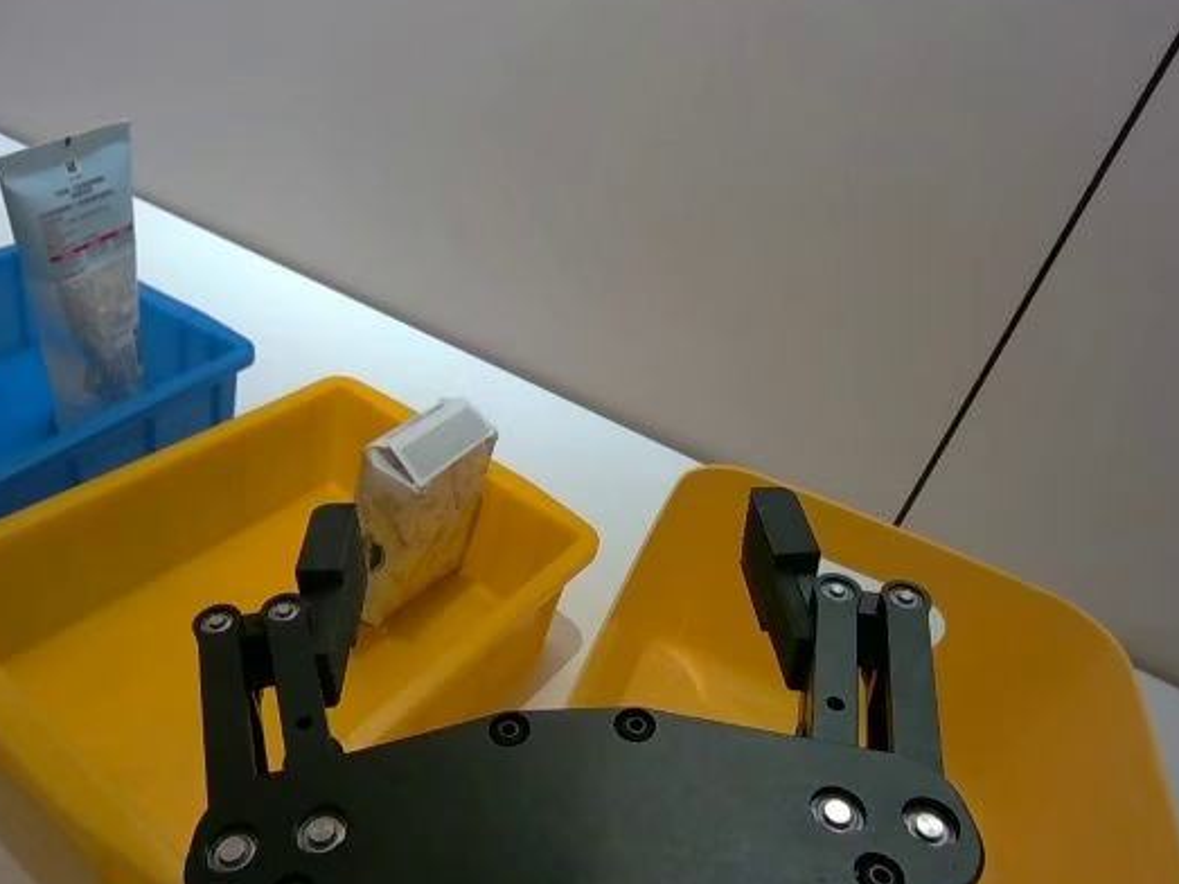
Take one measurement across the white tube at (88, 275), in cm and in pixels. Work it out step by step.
Real size ≈ 5.2 cm
Edge pixels: (28, 290), (135, 264)
Apparent size = √((135 - 28)² + (290 - 264)²) = 110 px
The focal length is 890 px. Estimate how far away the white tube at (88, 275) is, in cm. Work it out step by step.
Distance from the camera = focal length × real size / apparent size = 890 × 5.2 / 110 = 42.1 cm
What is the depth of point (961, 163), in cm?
46.4
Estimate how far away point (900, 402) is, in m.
0.538
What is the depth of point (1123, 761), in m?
0.337
